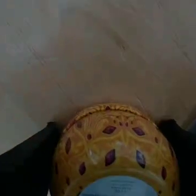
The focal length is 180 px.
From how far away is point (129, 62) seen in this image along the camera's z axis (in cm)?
8.9

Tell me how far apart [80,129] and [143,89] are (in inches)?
1.62

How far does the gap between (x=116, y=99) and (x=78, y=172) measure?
45mm

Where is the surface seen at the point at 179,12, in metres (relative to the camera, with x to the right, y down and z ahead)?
(0.036, -0.038, 0.079)

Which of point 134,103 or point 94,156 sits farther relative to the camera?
point 134,103

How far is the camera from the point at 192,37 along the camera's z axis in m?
0.083

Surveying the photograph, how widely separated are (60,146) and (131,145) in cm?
3.2

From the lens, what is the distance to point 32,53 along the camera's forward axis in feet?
0.295

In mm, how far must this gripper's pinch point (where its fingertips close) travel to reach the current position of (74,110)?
26

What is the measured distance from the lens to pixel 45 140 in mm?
76

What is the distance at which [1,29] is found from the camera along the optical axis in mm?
86

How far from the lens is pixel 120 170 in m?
0.062

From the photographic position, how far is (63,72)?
0.093 meters

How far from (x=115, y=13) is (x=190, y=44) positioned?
1.50 inches

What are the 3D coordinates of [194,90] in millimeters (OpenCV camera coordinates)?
(50, -4, 93)

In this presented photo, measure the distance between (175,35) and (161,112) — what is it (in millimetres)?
40

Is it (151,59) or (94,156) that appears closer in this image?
(94,156)

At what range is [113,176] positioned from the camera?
6.2 centimetres

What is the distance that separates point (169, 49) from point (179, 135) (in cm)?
4.1

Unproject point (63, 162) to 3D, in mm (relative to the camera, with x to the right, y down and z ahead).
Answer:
(-14, 26, 71)

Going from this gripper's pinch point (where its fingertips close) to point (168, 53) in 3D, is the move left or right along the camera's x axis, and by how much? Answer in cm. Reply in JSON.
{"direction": "right", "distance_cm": 2.6}

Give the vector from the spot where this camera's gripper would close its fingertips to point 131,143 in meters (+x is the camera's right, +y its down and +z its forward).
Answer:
(0.005, -0.002, -0.042)

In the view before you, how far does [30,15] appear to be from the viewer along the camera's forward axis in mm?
83

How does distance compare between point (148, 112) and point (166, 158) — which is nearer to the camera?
point (166, 158)
